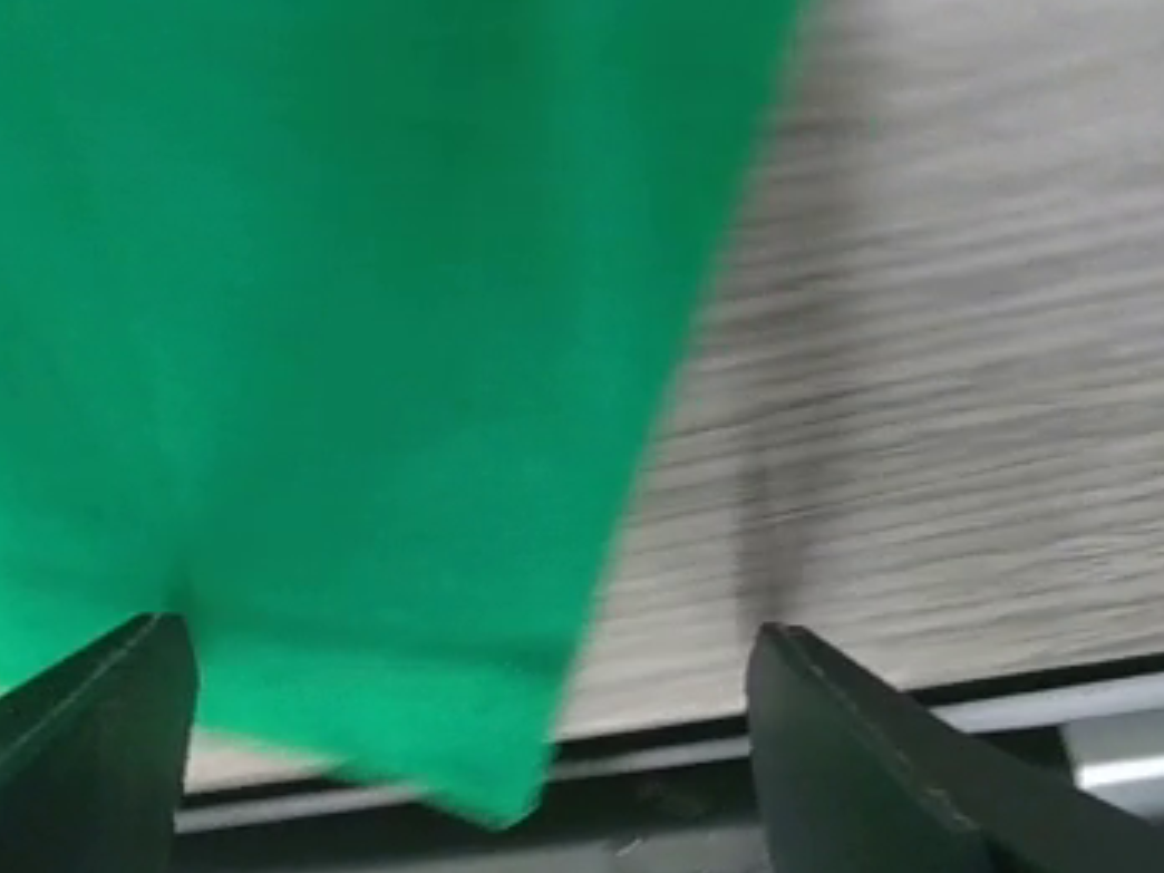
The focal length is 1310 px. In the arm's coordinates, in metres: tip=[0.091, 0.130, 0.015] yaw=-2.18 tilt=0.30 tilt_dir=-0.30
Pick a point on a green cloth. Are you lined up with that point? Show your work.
Green cloth: at (38, 172)
Where the gripper would land: (470, 617)
Offset right in the picture ≈ -0.042 m
Offset up in the picture ≈ 0.053 m
Picture right, in the arm's axes = (cos(yaw), sin(yaw)) = (cos(-2.18), sin(-2.18)) = (-0.572, -0.820)
Picture up, in the arm's axes = (-sin(yaw), cos(yaw)) = (0.820, -0.572)
Move = offset right · picture right + offset up · picture up = -0.042 · (-0.572, -0.820) + 0.053 · (0.820, -0.572) = (0.067, 0.004) m
Goal = tip + move = (0.091, 0.130) + (0.067, 0.004) = (0.158, 0.134) m
Length of the move = √(0.067² + 0.004²) = 0.067 m
Lined up (within 0.02 m)? 0.067 ≥ 0.02, so no
